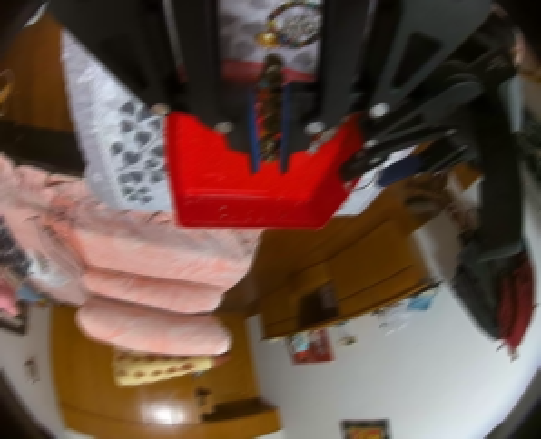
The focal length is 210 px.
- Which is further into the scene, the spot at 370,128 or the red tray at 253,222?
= red tray at 253,222
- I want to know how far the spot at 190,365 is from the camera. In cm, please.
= 64.3
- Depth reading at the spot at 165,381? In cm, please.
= 194.0
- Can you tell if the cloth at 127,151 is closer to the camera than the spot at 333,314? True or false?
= True.
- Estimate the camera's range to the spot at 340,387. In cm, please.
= 173.0
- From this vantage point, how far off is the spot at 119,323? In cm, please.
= 53.2
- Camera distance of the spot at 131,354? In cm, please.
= 55.7
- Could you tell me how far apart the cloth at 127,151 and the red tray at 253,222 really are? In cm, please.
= 22.6
